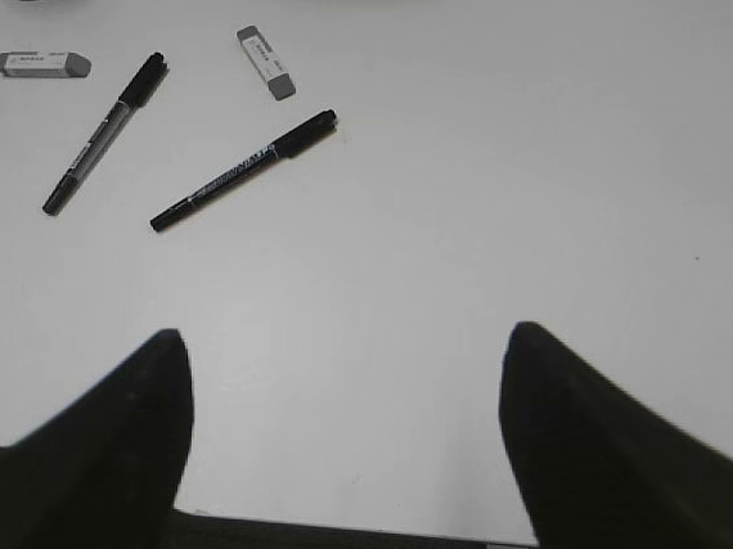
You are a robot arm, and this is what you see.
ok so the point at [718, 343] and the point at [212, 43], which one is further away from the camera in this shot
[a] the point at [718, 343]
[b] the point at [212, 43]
[b]
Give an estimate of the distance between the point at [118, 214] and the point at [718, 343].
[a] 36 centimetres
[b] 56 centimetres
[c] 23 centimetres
[a]
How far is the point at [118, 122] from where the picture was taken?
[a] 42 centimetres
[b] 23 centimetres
[a]
